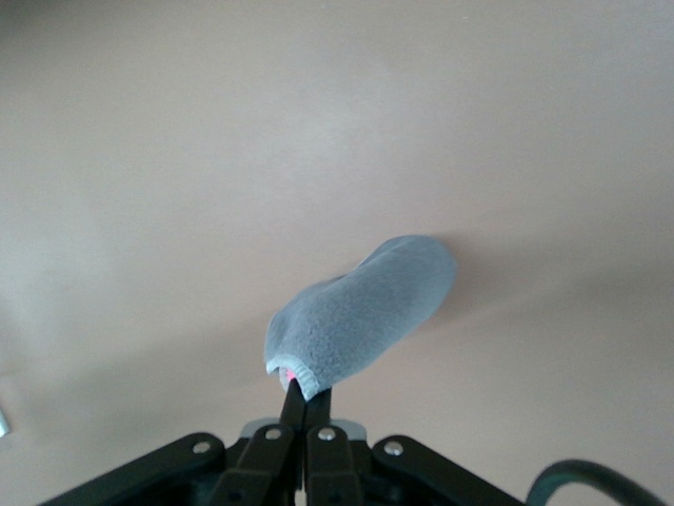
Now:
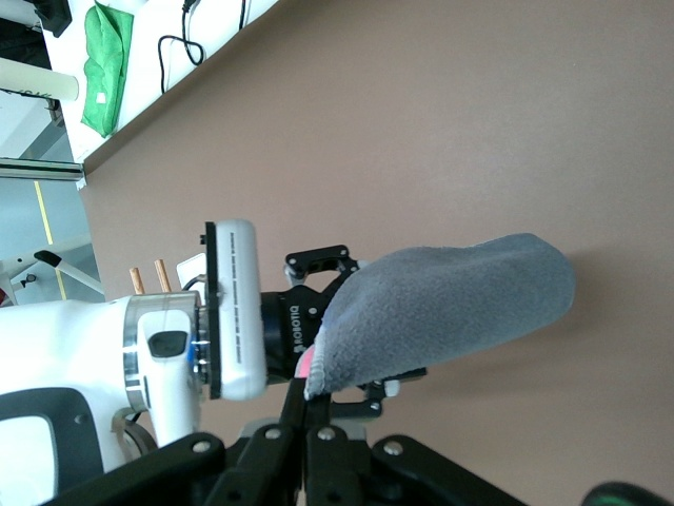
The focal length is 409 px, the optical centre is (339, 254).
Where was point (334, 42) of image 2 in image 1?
[76, 48]
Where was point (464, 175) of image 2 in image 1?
[239, 208]
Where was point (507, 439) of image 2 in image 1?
hidden
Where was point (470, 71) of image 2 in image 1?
[233, 98]
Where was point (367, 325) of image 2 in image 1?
moved
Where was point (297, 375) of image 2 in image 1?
on the gripper
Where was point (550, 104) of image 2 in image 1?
[311, 139]
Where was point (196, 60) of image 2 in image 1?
out of view
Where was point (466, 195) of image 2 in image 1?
[242, 229]
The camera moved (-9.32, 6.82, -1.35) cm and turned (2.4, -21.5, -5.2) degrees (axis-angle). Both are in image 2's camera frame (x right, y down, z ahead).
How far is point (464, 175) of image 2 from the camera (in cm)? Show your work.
Same point in image 1: (239, 208)
Lens distortion: small
With the camera's turn undone = (239, 208) rotated by (-2.4, 21.5, 5.2) degrees = (398, 224)
Shift in x = 398 - 464 = -66 px
Pixels from centre = 398 - 339 = 59 px
Depth = (focal length · move right - pixels from centre · move ahead) / shift = (409 · (-9.32) - 59 · (-1.35)) / (-66) = (-3811.88 - (-79.65)) / (-66) = -3732.23 / (-66) = 56.5 cm
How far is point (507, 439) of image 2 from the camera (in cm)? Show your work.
Same point in image 1: hidden, so can't triangulate
Depth by eye ≈ 56.2 cm
